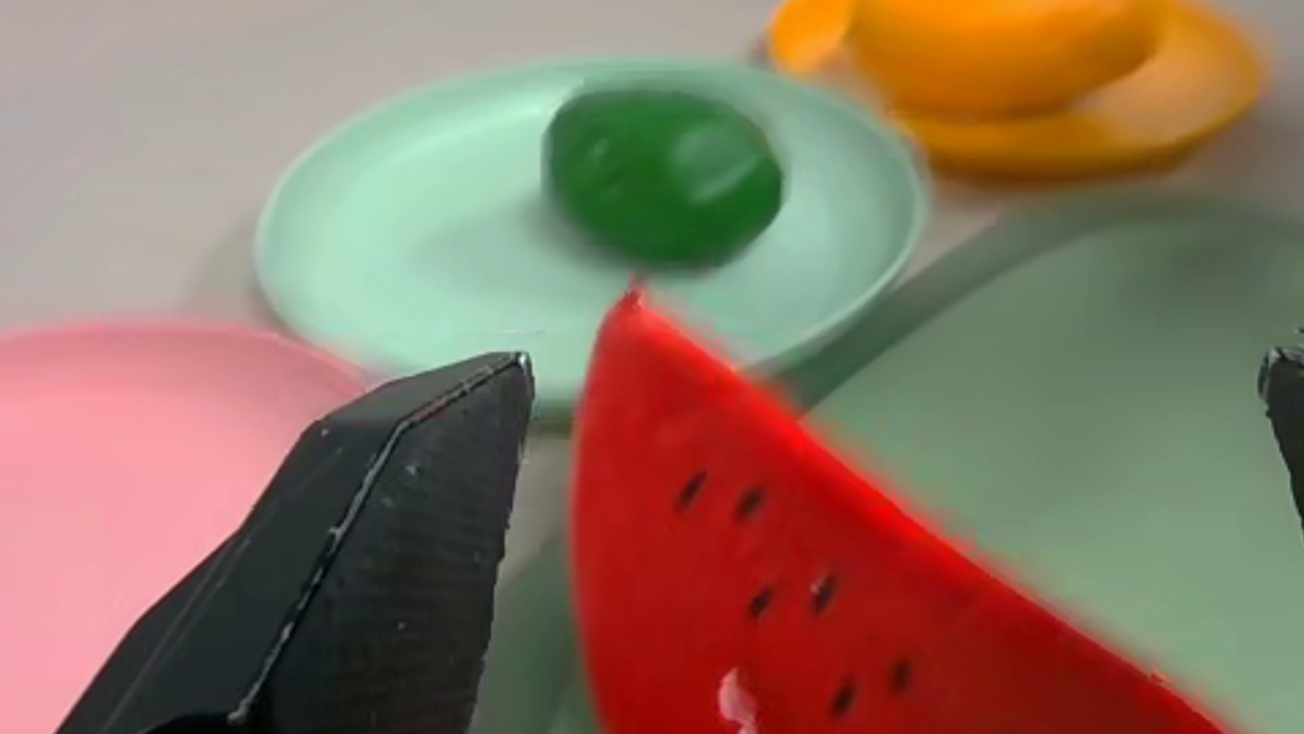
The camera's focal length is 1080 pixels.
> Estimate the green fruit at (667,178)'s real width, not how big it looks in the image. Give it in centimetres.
around 7 cm
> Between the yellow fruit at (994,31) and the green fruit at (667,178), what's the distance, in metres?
around 0.14 m
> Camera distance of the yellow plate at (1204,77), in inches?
around 16 in
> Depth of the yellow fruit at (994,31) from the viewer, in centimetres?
around 38 cm
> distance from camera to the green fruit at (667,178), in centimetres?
around 30 cm
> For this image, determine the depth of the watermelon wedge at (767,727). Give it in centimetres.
around 15 cm
